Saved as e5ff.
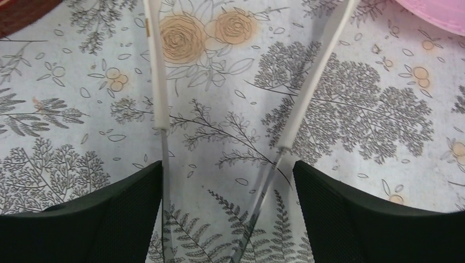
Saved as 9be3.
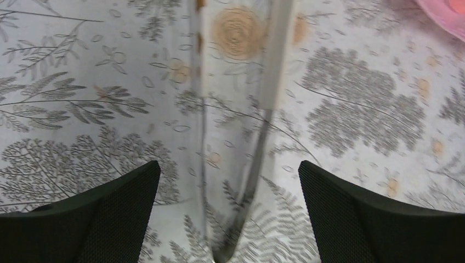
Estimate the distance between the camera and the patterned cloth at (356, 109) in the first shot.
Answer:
approx. 0.165 m
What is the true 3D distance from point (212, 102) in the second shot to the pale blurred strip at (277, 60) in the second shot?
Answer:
approx. 0.060 m
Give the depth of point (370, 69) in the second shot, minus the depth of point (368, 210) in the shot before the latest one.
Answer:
0.133 m
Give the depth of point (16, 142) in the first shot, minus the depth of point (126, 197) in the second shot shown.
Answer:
0.050 m
